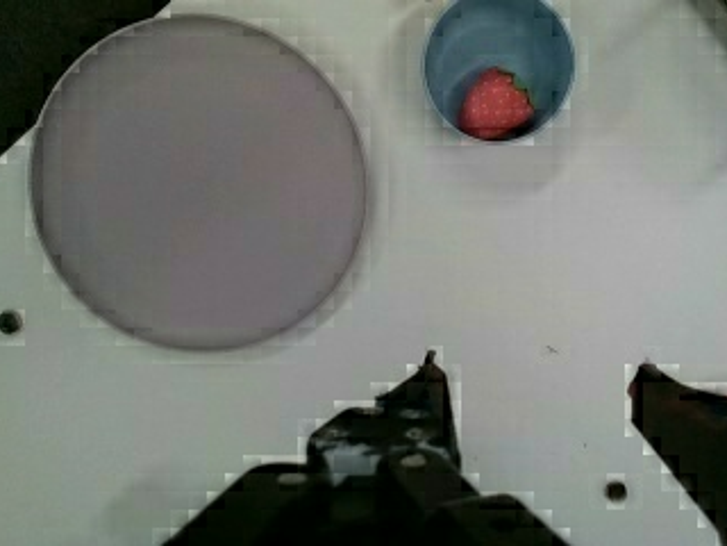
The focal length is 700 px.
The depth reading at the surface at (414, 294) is 533 millimeters.
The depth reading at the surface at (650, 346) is 520 millimeters.
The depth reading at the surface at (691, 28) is 522 millimeters.
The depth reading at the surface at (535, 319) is 527 millimeters.
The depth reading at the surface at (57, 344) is 552 millimeters.
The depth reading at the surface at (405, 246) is 534 millimeters.
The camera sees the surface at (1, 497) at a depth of 554 millimeters.
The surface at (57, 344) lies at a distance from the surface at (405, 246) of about 275 millimeters.
